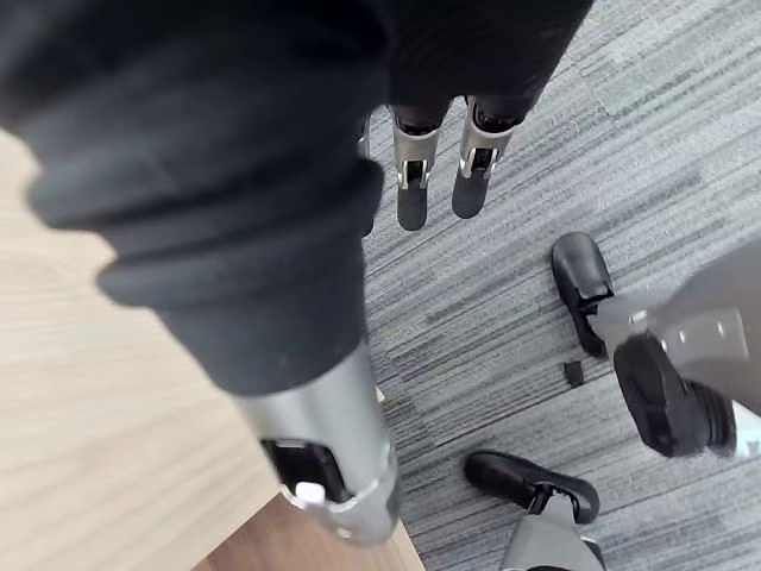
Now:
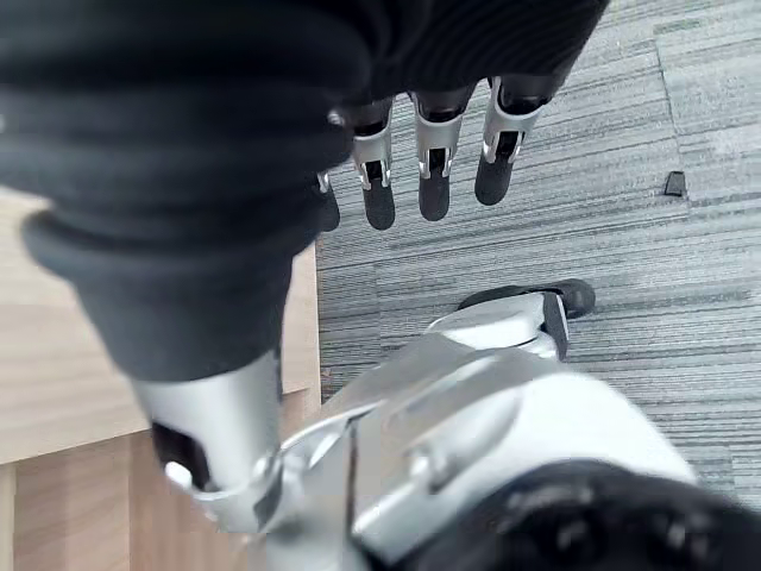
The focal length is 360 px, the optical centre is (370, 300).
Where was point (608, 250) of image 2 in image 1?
[556, 189]
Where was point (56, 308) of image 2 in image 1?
[83, 479]
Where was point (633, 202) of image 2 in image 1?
[559, 137]
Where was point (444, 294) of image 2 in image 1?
[427, 288]
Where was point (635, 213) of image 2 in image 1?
[565, 146]
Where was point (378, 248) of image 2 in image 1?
hidden
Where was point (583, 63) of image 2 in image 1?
hidden
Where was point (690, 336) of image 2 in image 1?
[661, 235]
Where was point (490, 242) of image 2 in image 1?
[448, 224]
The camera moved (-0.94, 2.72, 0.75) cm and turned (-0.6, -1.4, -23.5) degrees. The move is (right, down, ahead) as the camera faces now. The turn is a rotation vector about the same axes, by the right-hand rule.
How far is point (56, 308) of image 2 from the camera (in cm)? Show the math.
Same point in image 1: (83, 479)
Lens distortion: small
Corrected for the turn = (83, 479) rotated by (0.6, 1.4, 23.5) degrees = (53, 347)
Parallax in y = 347 - 308 = 39 px
Pixels from centre = 347 - 300 = 47 px
Depth = (focal length * move down - pixels from centre * move ahead) / parallax = (360 * 2.72 - 47 * 0.75) / 39 = (979.2 - 35.25) / 39 = 943.95 / 39 = 24.2 cm
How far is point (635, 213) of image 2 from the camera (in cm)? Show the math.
Same point in image 1: (565, 146)
Lens distortion: small
Corrected for the turn = (565, 146) rotated by (0.6, 1.4, 23.5) degrees = (624, 233)
Parallax in y = 233 - 213 = 20 px
Pixels from centre = 233 - 300 = -67 px
Depth = (focal length * move down - pixels from centre * move ahead) / parallax = (360 * 2.72 - (-67) * 0.75) / 20 = (979.2 - (-50.25)) / 20 = 1029.45 / 20 = 51.5 cm
